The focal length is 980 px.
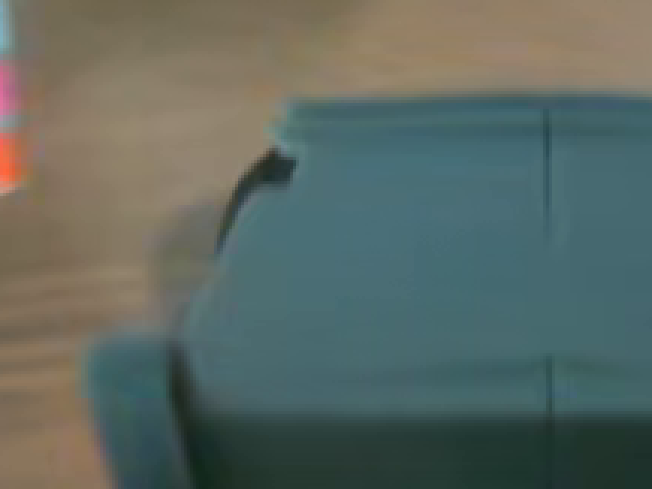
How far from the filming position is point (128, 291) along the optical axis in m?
0.29

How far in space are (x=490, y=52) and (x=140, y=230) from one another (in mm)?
110

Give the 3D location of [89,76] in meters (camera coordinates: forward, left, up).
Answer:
(0.275, 0.061, 0.045)

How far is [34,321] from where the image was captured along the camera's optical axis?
0.30 m

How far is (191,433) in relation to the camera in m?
0.06

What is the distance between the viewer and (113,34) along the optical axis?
0.884 feet

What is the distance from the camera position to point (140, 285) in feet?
0.95

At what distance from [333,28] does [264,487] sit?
7.80 inches

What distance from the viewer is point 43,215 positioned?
0.959 feet

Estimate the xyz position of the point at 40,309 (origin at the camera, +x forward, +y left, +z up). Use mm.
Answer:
(302, 79, -18)

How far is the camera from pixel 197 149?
27.2cm

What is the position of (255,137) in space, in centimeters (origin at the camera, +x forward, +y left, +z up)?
(26.6, 1.7, 2.9)

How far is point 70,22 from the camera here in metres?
0.27

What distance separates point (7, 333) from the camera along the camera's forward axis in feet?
1.01
